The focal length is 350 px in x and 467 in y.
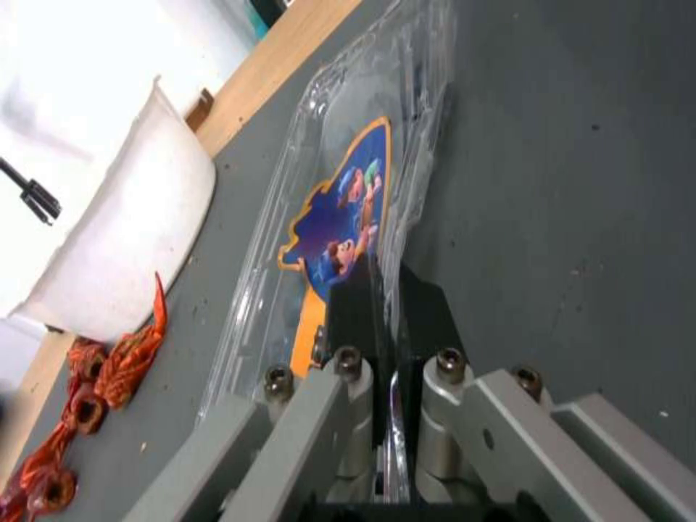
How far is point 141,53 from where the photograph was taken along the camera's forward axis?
535 mm

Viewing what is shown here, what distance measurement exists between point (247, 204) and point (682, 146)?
0.884ft

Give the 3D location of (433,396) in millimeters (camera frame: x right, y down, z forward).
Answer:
(21, 25, 85)

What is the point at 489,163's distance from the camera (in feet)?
0.479

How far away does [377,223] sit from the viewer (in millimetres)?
149

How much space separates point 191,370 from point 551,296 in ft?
0.718

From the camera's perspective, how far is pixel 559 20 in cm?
15.5

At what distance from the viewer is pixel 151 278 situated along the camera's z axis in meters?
0.313

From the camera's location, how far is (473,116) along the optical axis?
164 mm

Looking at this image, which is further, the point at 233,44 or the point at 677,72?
the point at 233,44

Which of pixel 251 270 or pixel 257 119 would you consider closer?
pixel 251 270

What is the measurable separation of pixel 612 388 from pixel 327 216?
0.127m

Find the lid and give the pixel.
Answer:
[348, 196]

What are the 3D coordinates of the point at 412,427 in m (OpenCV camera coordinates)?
(0.018, 0.034, 0.096)

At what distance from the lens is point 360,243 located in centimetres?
15.2

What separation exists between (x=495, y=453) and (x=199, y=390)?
197 mm

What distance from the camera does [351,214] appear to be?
0.166m

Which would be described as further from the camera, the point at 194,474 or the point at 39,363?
the point at 39,363
